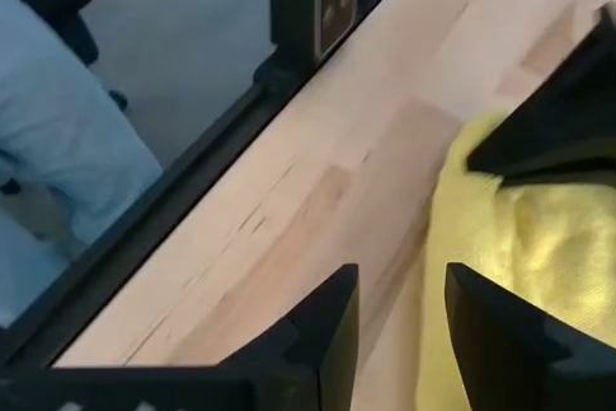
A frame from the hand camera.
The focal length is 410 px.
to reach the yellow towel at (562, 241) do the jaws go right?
yes
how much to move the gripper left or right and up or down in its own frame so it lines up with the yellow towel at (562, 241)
The in-plane displacement from the gripper axis to the yellow towel at (562, 241) amounts to 0.084 metres to the right and 0.027 metres down.
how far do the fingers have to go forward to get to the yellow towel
Only counting the approach direction, the yellow towel is forward of the fingertip plane by 0.083 metres.
